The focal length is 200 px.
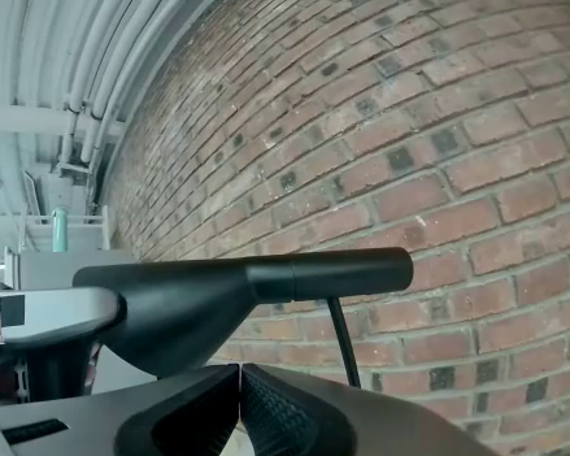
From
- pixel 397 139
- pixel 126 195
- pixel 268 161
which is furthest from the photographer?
pixel 126 195

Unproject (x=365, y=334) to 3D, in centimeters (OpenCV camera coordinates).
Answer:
(14.2, 17.2, 29.7)

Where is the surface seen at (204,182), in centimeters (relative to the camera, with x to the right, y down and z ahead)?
(-23.1, -14.0, 54.9)

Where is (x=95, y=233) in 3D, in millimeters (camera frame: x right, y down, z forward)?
(-1337, -25, 1022)

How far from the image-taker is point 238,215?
0.468 meters

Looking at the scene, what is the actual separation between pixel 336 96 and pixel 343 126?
69mm

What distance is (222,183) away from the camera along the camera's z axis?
19.86 inches

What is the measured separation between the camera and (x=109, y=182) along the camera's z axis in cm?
132.1

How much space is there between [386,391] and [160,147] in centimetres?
107.2

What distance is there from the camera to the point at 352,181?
33.9 centimetres

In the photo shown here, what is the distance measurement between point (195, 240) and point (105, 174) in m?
1.837

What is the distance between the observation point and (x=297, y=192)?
1.283ft

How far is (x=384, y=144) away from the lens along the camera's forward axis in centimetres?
31.5

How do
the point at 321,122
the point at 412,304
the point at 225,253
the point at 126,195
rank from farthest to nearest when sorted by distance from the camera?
1. the point at 126,195
2. the point at 225,253
3. the point at 321,122
4. the point at 412,304

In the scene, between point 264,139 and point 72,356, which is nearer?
point 72,356

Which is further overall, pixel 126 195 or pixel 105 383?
pixel 126 195

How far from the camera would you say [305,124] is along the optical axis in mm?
393

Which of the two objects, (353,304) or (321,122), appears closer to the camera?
(353,304)

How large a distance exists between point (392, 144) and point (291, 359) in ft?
1.440

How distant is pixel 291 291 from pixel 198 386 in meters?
0.108

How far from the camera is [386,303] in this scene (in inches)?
11.42

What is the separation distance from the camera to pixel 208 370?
7.8 centimetres

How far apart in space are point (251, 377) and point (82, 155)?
6.186 ft
